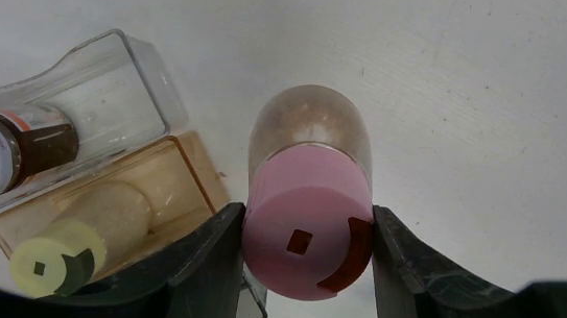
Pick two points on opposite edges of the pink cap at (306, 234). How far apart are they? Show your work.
Real size ≈ 5.3 cm
Opposite edges: (304, 299), (310, 145)
Size in pixels = sqrt((310 - 304)^2 + (299 - 145)^2) = 154 px
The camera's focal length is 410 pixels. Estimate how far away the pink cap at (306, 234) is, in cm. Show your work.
Depth = focal length * real size / size in pixels = 410 * 5.3 / 154 = 14.1 cm
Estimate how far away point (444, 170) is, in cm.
37.8
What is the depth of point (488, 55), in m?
0.36
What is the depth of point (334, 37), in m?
0.35
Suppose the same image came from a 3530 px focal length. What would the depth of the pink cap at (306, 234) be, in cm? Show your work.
Depth = focal length * real size / size in pixels = 3530 * 5.3 / 154 = 121.5 cm
